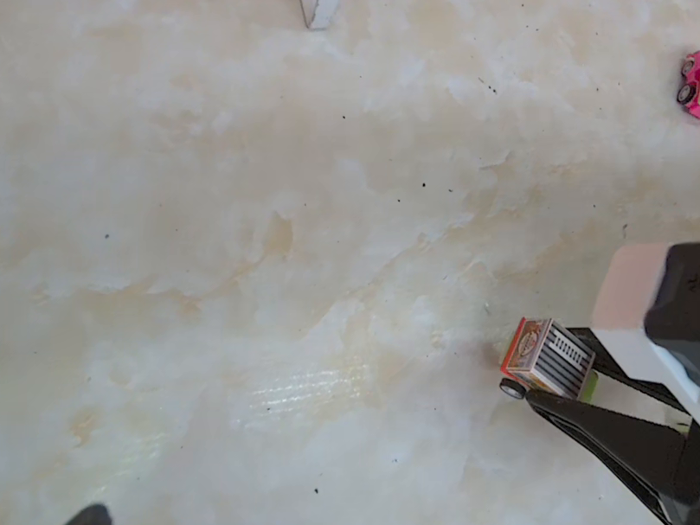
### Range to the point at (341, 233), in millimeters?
around 310 millimetres

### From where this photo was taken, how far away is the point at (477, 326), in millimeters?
around 316 millimetres

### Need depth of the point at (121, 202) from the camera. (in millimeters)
around 289 millimetres

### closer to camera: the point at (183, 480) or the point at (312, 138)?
the point at (183, 480)

